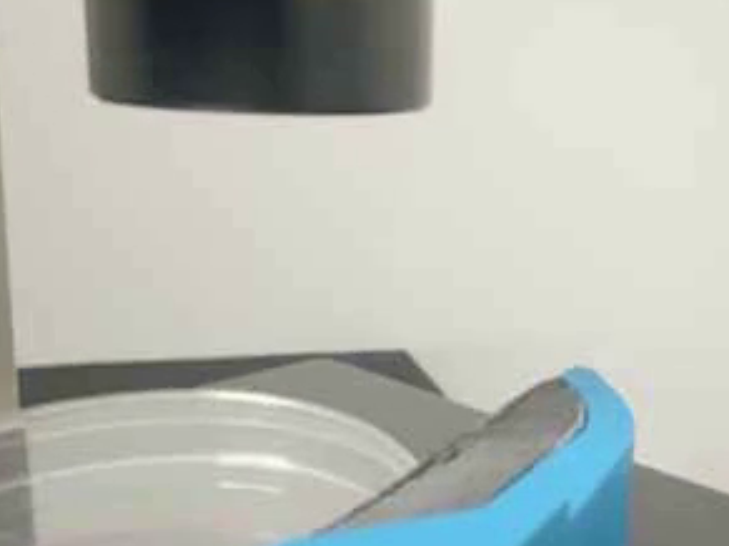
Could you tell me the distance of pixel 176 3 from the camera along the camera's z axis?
0.136 meters

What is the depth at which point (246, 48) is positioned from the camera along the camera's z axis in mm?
135

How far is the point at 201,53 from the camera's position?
135 mm

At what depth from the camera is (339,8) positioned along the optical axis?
136 millimetres

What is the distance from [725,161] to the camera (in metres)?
0.390

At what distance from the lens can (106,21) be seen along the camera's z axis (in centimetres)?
14.3

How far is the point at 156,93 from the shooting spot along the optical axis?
0.456 ft

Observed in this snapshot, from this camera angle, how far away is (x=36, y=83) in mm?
814

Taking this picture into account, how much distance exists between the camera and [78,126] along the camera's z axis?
31.71 inches
